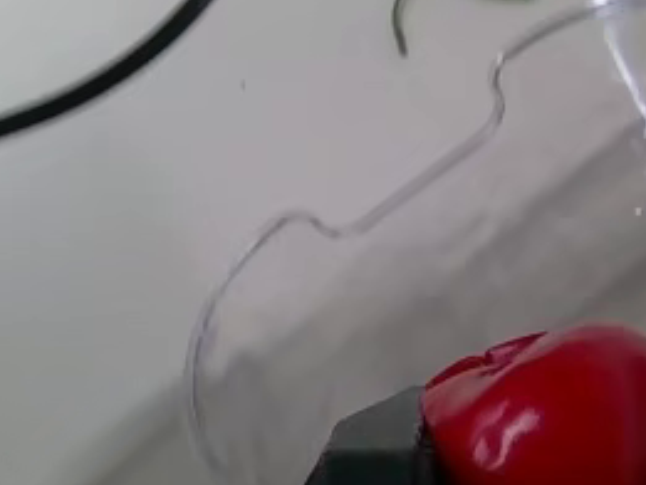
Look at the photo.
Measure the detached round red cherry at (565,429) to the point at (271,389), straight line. roughly 22.3 centimetres
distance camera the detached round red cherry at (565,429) roughly 7.3 centimetres
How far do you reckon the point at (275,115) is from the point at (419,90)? roughly 5.6 centimetres
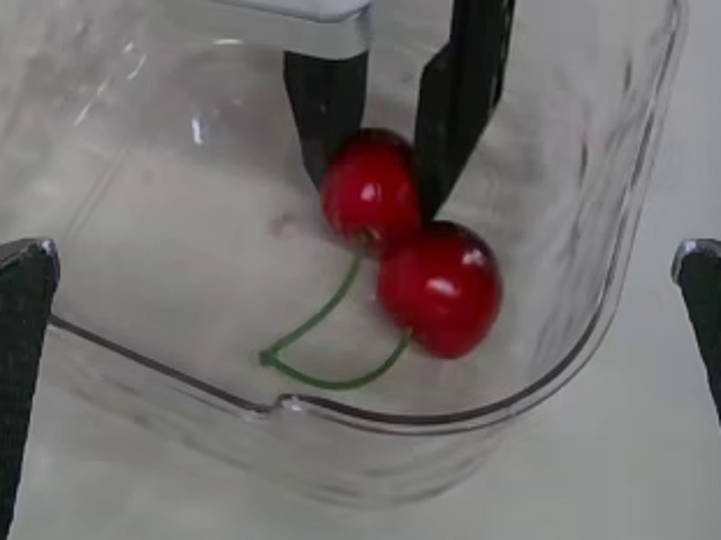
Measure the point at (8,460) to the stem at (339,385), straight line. roughly 14.6 centimetres
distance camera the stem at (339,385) roughly 22.7 centimetres
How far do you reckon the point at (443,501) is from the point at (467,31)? roughly 10.6 centimetres
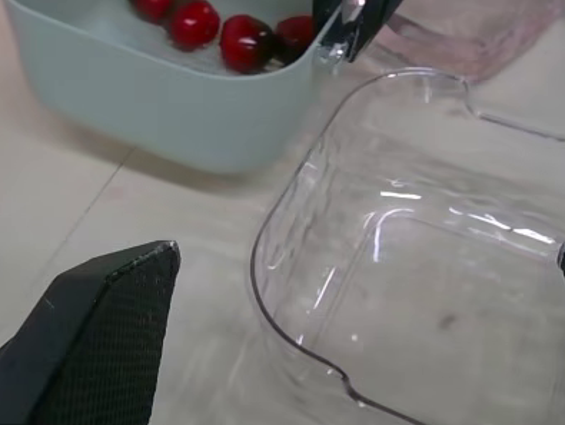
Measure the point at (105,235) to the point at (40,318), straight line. roughly 22.4 centimetres
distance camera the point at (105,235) roughly 28.6 centimetres
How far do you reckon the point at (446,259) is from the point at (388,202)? roughly 4.4 centimetres
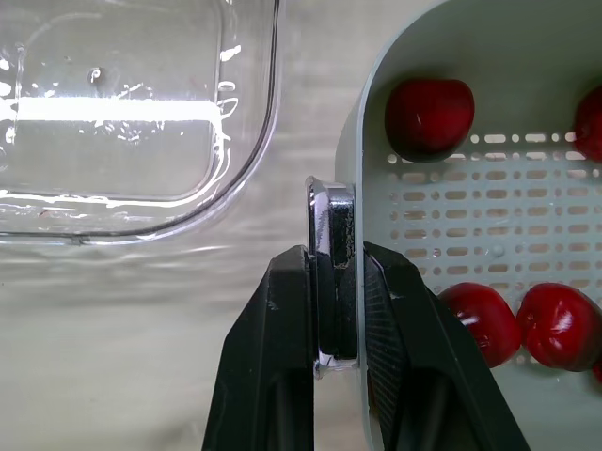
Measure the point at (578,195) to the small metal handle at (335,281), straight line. roughly 13.0 centimetres
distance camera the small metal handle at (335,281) roughly 8.0 centimetres
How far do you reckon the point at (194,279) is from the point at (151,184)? roughly 4.5 centimetres
